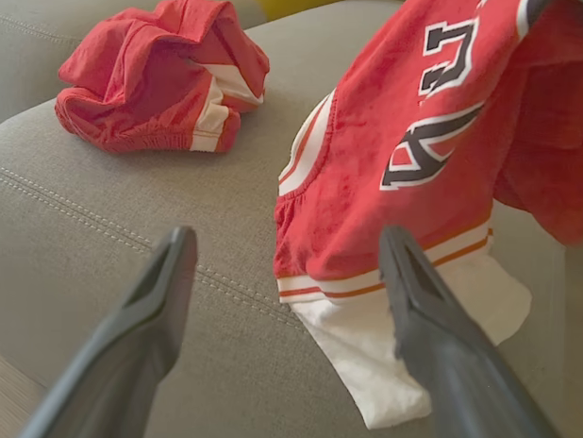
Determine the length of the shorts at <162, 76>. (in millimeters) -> 191 mm.
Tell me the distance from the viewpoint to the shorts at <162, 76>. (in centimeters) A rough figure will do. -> 38 cm.
